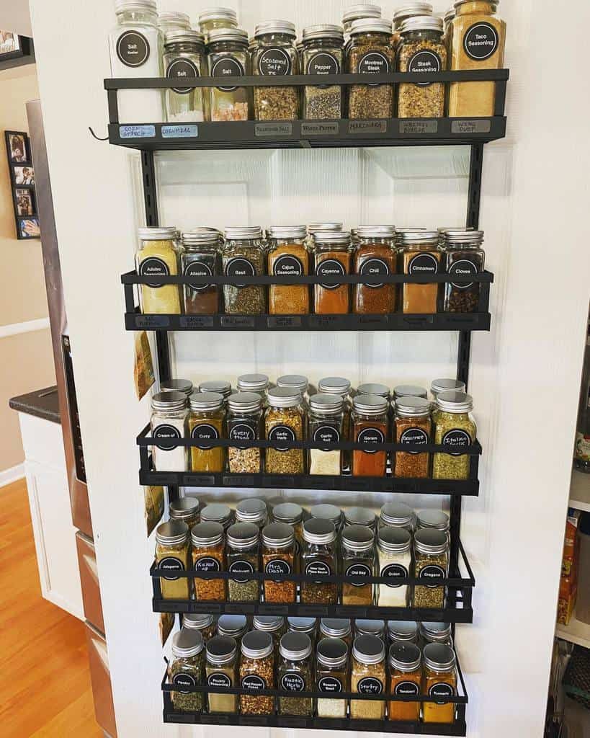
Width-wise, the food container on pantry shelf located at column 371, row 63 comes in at 4.8 cm.
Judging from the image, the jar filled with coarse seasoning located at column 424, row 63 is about 10.6 cm long.
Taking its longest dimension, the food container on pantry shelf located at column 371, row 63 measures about 10.4 cm.
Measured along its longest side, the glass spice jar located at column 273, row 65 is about 10.4 cm.
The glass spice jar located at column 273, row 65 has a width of 4.8 cm.
